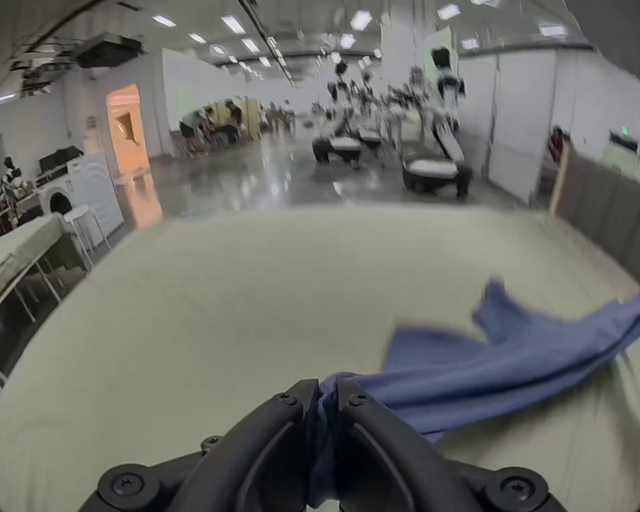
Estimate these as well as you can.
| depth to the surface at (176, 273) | 2.1 ft. |
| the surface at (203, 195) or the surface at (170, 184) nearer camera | The surface at (203, 195). |
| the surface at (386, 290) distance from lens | 1.8 ft. |
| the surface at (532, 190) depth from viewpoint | 7.1 ft. |
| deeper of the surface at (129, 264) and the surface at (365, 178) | The surface at (365, 178). |
